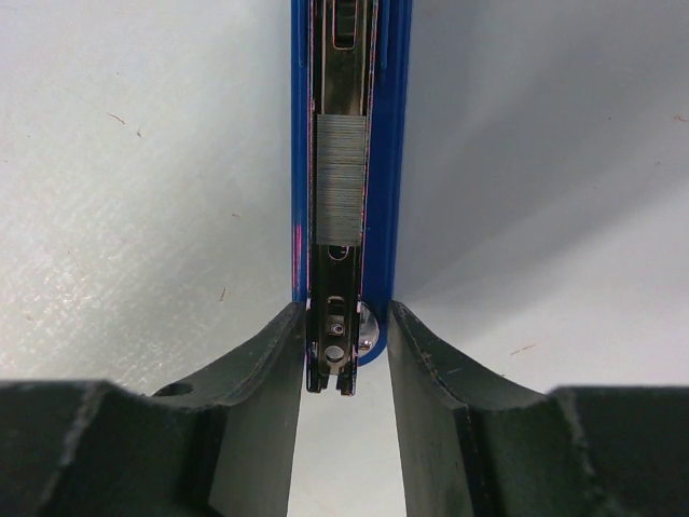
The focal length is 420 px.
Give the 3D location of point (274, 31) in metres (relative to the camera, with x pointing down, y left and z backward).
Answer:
(-0.067, 0.021, -0.124)

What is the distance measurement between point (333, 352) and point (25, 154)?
127 millimetres

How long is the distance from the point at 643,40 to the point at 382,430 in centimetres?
16.8

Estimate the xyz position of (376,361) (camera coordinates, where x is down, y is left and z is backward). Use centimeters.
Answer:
(4.2, -1.3, -17.1)

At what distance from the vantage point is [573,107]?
12.6 cm

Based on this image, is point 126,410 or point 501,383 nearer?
point 126,410

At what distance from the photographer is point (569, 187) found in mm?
136

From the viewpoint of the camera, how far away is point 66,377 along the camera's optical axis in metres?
0.188

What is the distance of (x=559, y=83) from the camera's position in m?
0.123

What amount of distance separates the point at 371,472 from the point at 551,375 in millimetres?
94

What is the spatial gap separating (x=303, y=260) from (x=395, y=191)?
3.8 cm

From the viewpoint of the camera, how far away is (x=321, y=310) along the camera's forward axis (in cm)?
13.3

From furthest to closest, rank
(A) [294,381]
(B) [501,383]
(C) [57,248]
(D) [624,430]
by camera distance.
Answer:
(C) [57,248] > (A) [294,381] > (B) [501,383] > (D) [624,430]

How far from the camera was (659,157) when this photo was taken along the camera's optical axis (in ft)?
0.424

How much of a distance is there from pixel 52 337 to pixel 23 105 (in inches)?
3.74

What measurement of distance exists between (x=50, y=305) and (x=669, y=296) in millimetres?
239

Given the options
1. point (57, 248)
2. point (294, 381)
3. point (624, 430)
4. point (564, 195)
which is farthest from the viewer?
point (57, 248)

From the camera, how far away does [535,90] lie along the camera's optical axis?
12.5 centimetres

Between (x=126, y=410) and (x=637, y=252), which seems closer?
(x=126, y=410)

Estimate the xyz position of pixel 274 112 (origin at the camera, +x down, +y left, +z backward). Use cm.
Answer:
(-4.6, 2.2, -13.4)

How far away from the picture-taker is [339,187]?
0.116 meters

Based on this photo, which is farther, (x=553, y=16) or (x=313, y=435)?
(x=313, y=435)

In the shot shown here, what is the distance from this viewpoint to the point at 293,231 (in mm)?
148
